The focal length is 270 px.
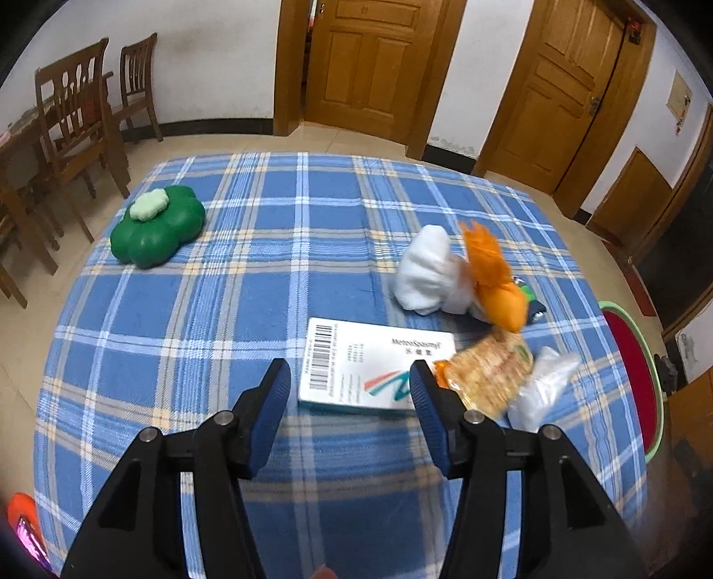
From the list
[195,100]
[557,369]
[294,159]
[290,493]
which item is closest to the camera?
[290,493]

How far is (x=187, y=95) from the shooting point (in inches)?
49.64

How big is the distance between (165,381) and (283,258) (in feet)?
0.40

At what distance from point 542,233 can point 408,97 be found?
163.0 centimetres

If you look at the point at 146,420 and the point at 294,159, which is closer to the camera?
the point at 146,420

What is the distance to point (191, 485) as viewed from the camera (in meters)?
0.10

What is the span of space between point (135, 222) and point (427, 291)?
23.8 cm

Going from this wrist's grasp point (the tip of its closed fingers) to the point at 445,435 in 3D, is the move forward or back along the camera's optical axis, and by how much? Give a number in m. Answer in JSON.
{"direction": "back", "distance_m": 0.060}

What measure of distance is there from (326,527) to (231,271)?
17.9 centimetres

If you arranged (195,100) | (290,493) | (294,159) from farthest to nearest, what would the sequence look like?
(195,100) → (294,159) → (290,493)

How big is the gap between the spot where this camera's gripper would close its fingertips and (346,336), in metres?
0.02

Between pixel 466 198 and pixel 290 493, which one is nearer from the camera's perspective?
pixel 290 493

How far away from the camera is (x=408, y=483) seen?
0.12m

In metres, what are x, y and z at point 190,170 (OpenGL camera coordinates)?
(-0.201, 0.153, -0.269)

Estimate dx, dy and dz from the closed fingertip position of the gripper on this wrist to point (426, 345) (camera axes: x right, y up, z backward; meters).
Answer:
(0.043, 0.005, -0.022)

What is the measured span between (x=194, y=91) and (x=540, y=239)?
6.909ft

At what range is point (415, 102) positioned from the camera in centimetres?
140.6

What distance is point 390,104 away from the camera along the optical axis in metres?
1.49

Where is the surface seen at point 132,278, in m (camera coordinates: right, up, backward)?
(-0.181, 0.014, -0.170)

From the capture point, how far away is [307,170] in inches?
11.18

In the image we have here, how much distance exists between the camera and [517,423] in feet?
0.44

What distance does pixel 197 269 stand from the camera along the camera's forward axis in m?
0.19

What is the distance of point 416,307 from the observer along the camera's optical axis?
17.9 cm

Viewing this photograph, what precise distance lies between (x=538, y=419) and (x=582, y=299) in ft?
0.64

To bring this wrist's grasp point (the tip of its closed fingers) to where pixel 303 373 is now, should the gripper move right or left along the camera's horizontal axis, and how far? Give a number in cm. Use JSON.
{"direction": "left", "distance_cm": 2.5}

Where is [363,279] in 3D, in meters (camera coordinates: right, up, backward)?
(0.007, 0.012, -0.201)

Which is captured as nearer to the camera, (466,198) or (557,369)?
(557,369)
